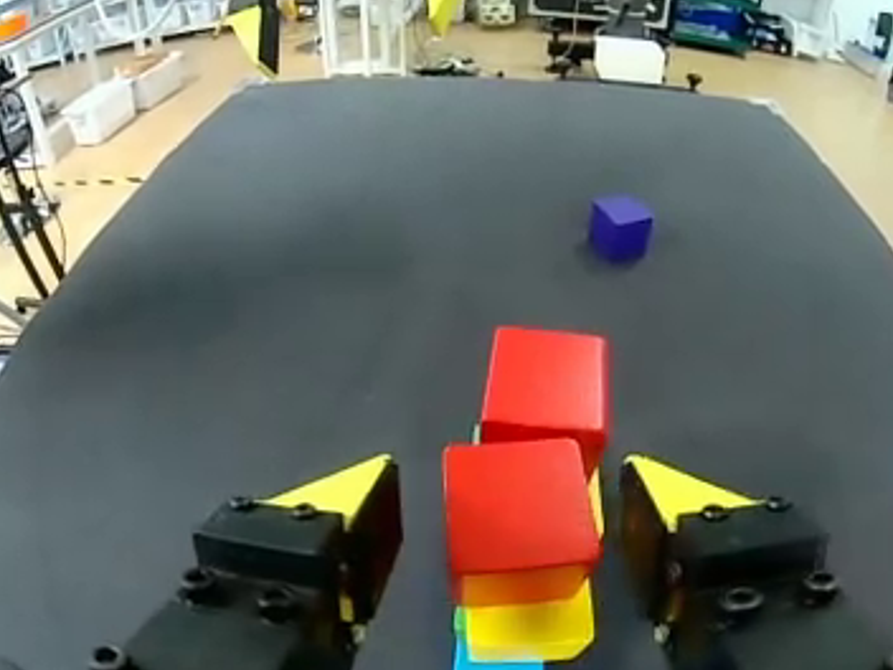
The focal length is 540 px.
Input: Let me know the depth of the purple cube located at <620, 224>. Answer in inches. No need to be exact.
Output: Around 13 inches.
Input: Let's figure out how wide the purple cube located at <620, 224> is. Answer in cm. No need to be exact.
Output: About 4 centimetres.
